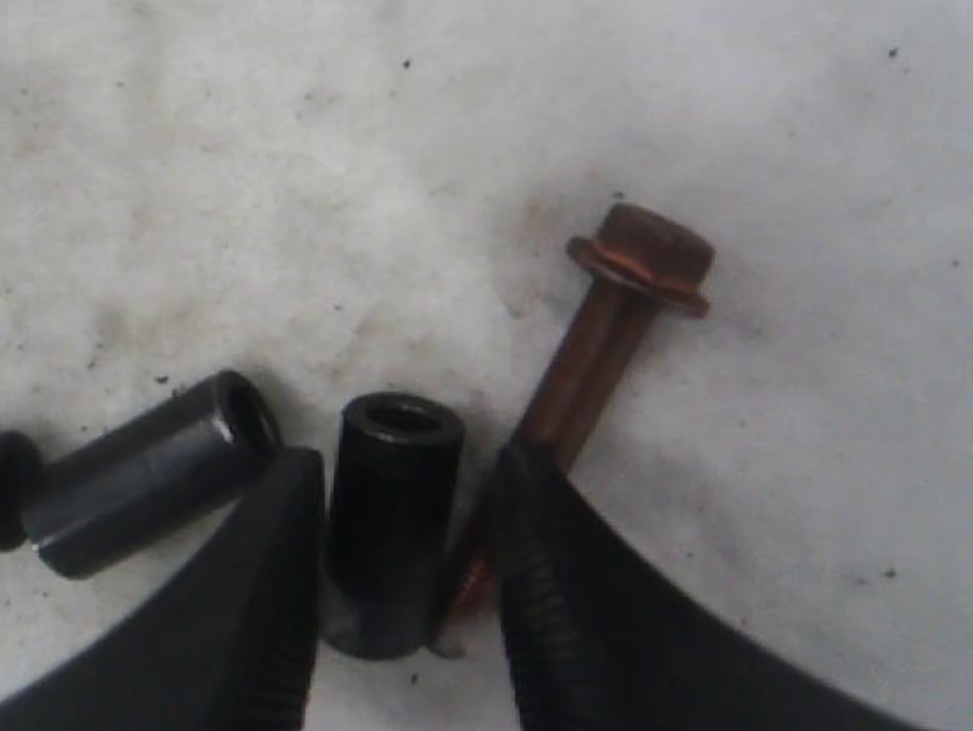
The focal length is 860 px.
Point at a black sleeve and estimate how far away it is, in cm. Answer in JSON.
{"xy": [392, 513], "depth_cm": 11.4}
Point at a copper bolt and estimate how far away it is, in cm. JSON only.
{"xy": [615, 327], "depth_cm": 11.7}
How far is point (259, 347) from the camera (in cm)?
13.2
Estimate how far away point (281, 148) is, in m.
0.127
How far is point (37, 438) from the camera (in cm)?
13.7
